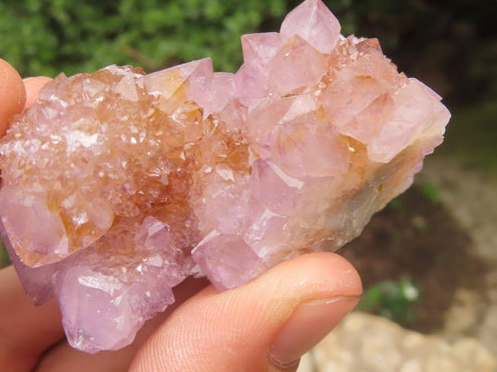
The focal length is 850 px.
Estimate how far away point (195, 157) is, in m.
0.136
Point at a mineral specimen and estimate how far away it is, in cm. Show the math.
Location: (205, 170)
Endpoints: (9, 242), (430, 90)
Size in pixels = √((430 - 9)² + (242 - 90)²) = 448 px
Real size ≈ 6.8 cm
Depth = focal length · real size / size in pixels = 850 · 6.8 / 448 = 12.9 cm
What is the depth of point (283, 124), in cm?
12.6
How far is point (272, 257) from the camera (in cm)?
13.1
